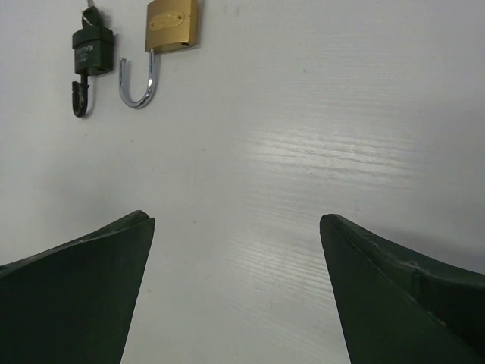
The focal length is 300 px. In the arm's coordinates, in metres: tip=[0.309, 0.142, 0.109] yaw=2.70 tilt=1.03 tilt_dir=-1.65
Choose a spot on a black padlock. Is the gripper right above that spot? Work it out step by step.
Black padlock: at (93, 42)
Spot straight below the gripper: (303, 209)
Gap right in the image ≈ -0.246 m
Gap up in the image ≈ 0.193 m
Image right, in the arm's axes = (cos(yaw), sin(yaw)) = (cos(2.70), sin(2.70)) = (-0.904, 0.427)
Image up, in the arm's axes = (-sin(yaw), cos(yaw)) = (-0.427, -0.904)
Move = gap right × image right + gap up × image up = -0.246 × (-0.904, 0.427) + 0.193 × (-0.427, -0.904) = (0.140, -0.280) m
Goal = tip + move = (0.309, 0.142) + (0.140, -0.280) = (0.449, -0.138) m
Distance to move = √(0.140² + (-0.280)²) = 0.313 m
Lined up (within 0.02 m)? 0.313 ≥ 0.02, so no
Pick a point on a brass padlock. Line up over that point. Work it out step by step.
Brass padlock: at (170, 18)
Spot straight below the gripper: (303, 209)
Gap right in the image ≈ -0.126 m
Gap up in the image ≈ 0.187 m
Image right, in the arm's axes = (cos(yaw), sin(yaw)) = (cos(2.70), sin(2.70)) = (-0.904, 0.427)
Image up, in the arm's axes = (-sin(yaw), cos(yaw)) = (-0.427, -0.904)
Move = gap right × image right + gap up × image up = -0.126 × (-0.904, 0.427) + 0.187 × (-0.427, -0.904) = (0.034, -0.223) m
Goal = tip + move = (0.309, 0.142) + (0.034, -0.223) = (0.343, -0.081) m
Distance to move = √(0.034² + (-0.223)²) = 0.226 m
Lined up already (within 0.02 m)? 0.226 ≥ 0.02, so no
